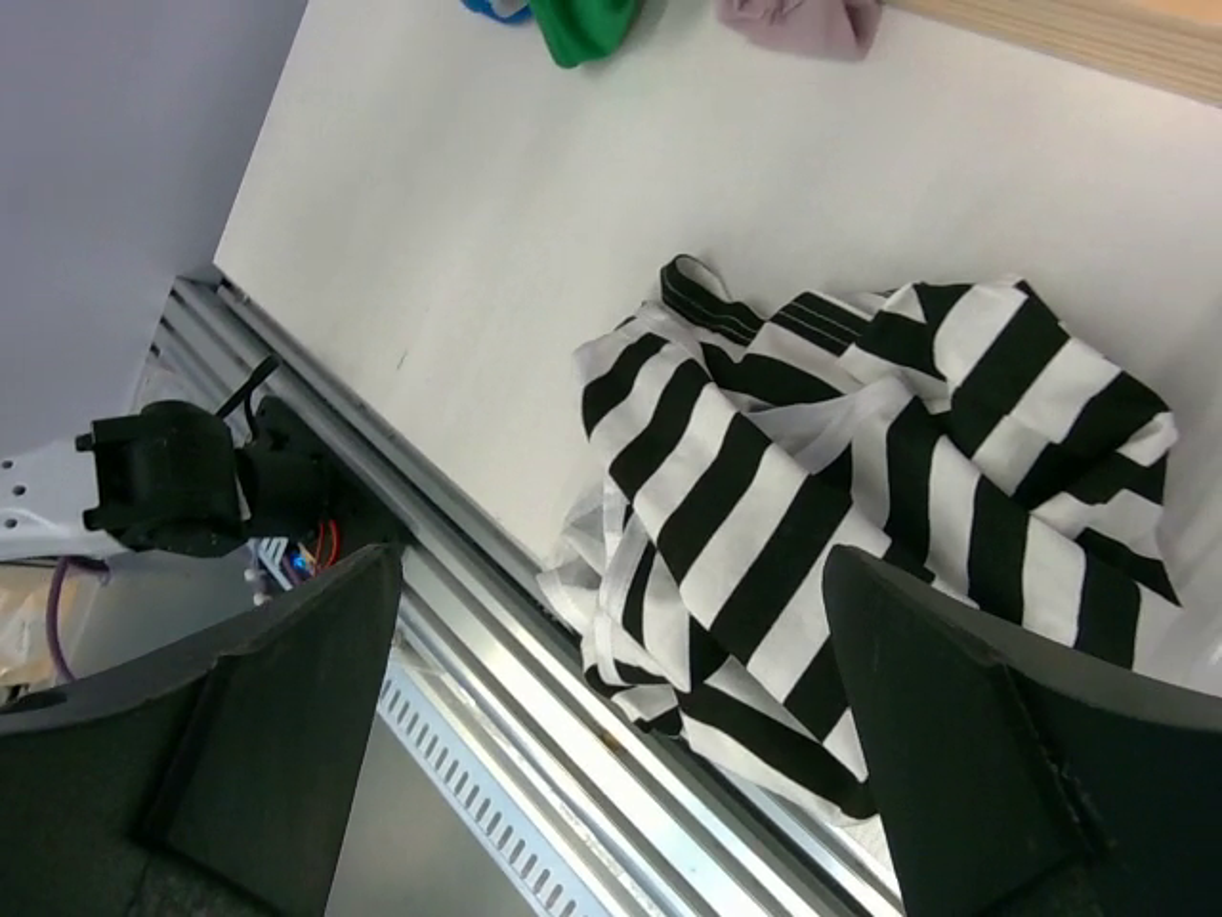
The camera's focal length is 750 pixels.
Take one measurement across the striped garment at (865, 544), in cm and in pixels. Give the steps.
Actual size ≈ 25.8 cm
Endpoints: (570, 523), (1164, 567)
Size in the image = √((1164 − 570)² + (567 − 523)²) = 596 px
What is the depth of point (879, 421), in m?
0.299
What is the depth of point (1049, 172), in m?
0.307
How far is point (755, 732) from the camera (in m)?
0.324
